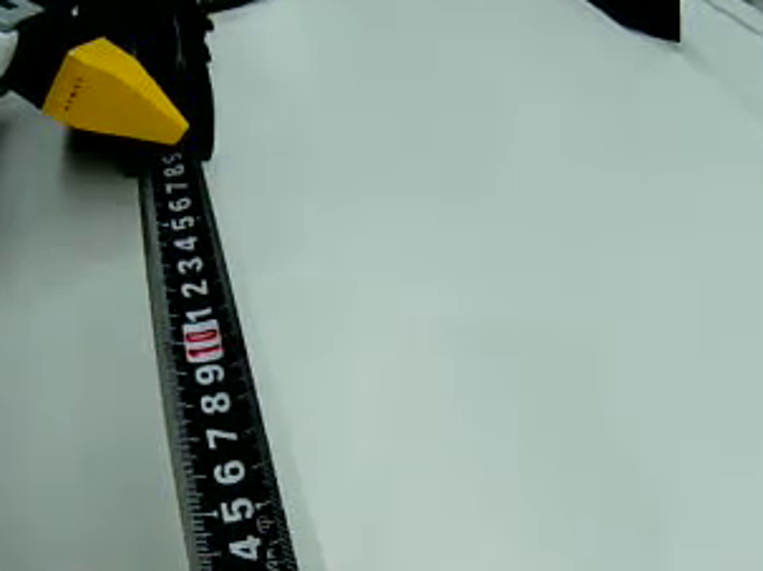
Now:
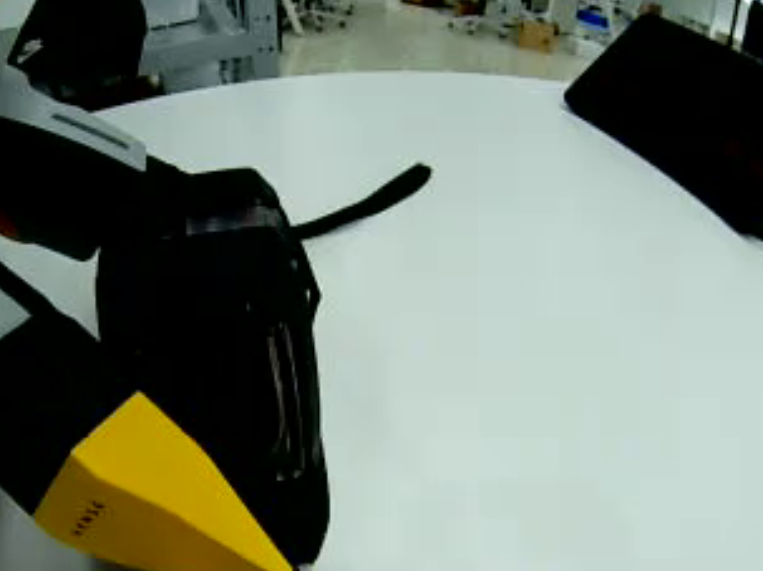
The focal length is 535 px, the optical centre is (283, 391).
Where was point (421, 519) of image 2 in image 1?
[289, 147]
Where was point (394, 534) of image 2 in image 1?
[268, 155]
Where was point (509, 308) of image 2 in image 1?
[376, 41]
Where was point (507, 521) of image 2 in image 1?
[354, 149]
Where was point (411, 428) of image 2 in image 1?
[287, 102]
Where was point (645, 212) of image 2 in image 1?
out of view
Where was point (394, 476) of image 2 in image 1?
[271, 126]
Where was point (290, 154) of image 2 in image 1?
out of view
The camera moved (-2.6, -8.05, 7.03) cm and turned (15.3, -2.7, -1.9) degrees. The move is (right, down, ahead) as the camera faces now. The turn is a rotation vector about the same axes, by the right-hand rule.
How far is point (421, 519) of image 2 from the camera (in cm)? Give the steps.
Same point in image 1: (289, 147)
Lens distortion: too large to triangulate
Depth ≈ 15.1 cm
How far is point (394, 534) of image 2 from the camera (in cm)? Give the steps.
Same point in image 1: (268, 155)
Lens distortion: too large to triangulate
Depth ≈ 14.8 cm
